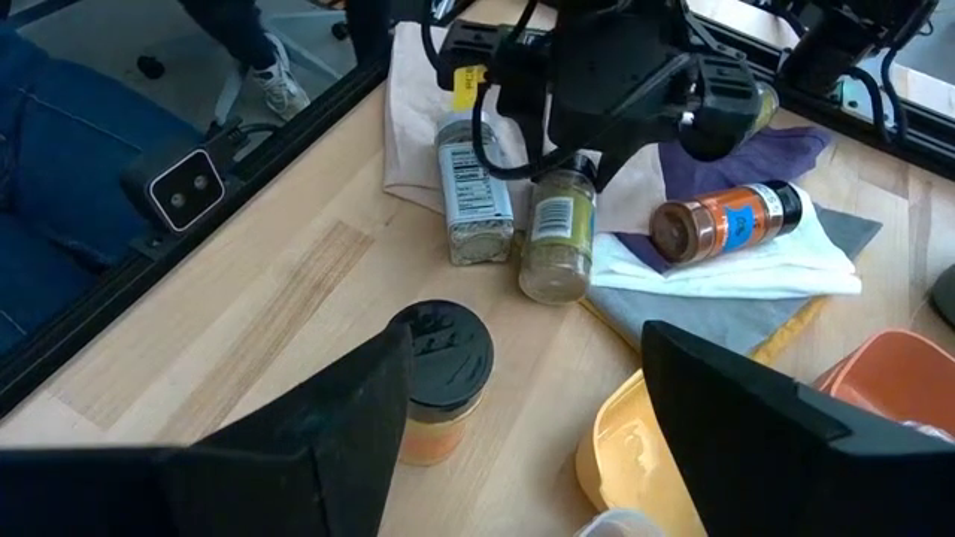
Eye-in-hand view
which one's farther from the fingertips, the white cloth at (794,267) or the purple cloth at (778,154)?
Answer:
the purple cloth
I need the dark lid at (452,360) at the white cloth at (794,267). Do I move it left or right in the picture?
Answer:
right
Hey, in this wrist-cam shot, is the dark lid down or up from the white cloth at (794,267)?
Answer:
down
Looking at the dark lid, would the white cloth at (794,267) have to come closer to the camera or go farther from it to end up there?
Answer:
closer
